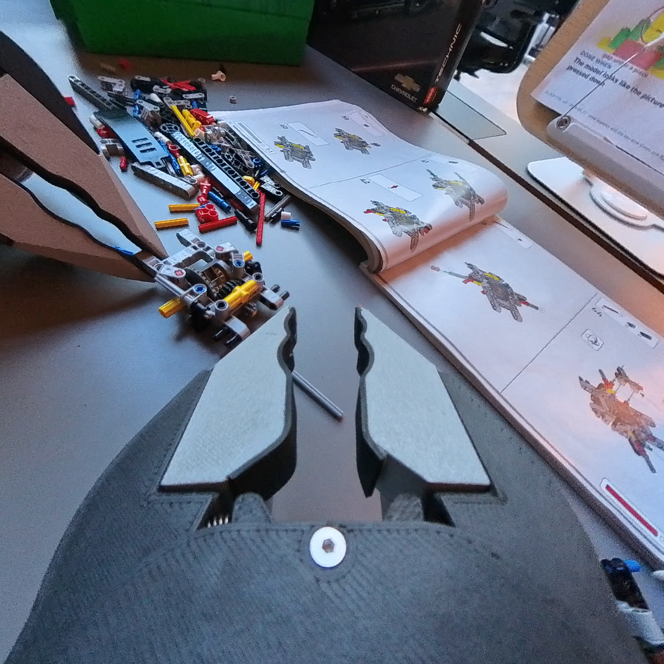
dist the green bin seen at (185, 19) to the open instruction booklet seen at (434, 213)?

Approximately 374 mm

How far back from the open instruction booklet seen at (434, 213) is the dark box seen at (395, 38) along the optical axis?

Approximately 165 mm

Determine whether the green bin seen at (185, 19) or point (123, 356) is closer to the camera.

Point (123, 356)

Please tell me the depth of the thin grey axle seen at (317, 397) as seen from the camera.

Approximately 176 mm

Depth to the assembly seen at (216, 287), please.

Approximately 184 mm

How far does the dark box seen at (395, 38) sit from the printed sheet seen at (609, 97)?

Approximately 280 mm

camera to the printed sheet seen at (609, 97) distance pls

Approximately 306 mm

